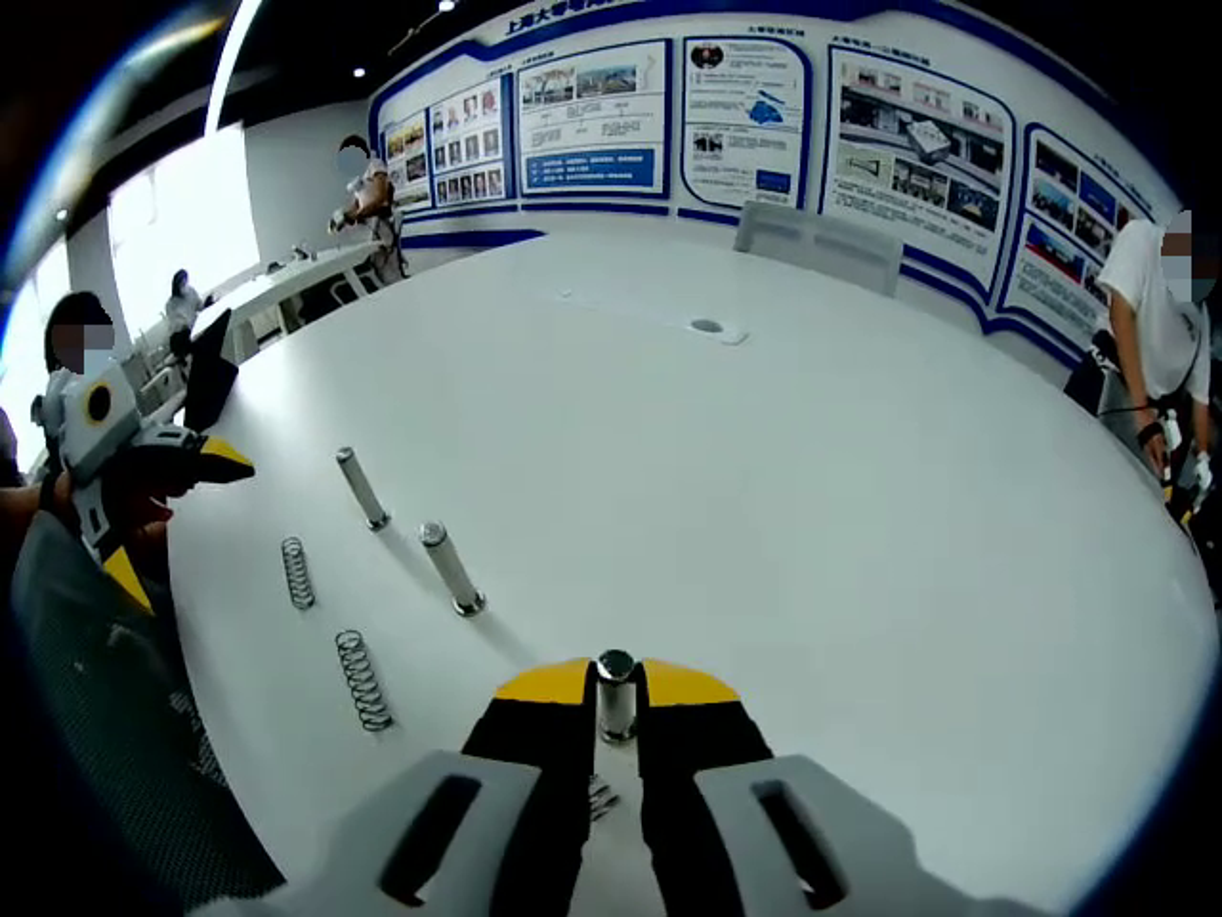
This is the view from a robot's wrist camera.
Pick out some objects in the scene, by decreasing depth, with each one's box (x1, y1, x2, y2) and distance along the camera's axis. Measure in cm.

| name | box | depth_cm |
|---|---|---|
| grey chair | [733, 203, 903, 296] | 72.4 |
| metal coil spring | [281, 537, 315, 609] | 17.7 |
| metal coil spring | [336, 630, 393, 732] | 13.7 |

